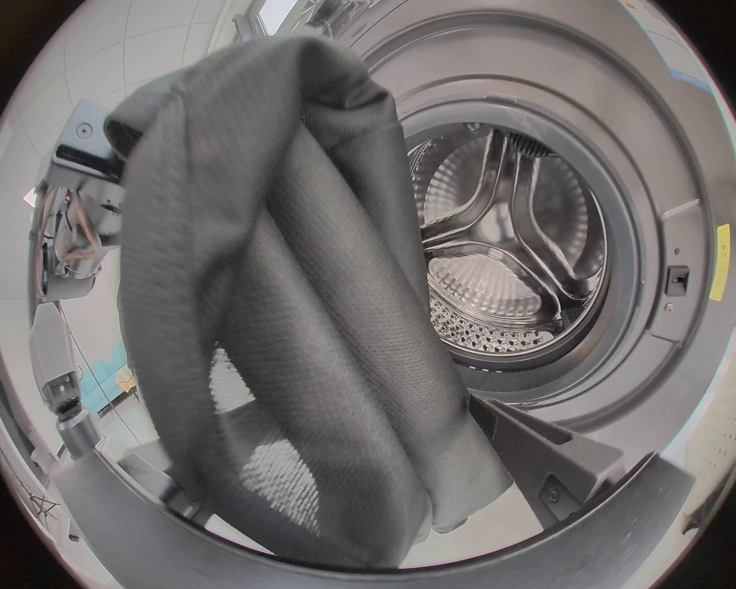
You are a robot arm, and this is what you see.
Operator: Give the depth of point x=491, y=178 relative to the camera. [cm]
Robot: About 32.1 centimeters.
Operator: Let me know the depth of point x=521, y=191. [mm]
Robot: It's 293 millimeters away.
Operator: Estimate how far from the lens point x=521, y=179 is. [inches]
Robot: The camera is 11.2 inches from point x=521, y=179.
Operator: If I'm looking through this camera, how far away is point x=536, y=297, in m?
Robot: 0.373 meters.
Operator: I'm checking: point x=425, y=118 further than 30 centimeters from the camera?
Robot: Nope
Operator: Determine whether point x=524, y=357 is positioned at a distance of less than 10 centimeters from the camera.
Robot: Nope
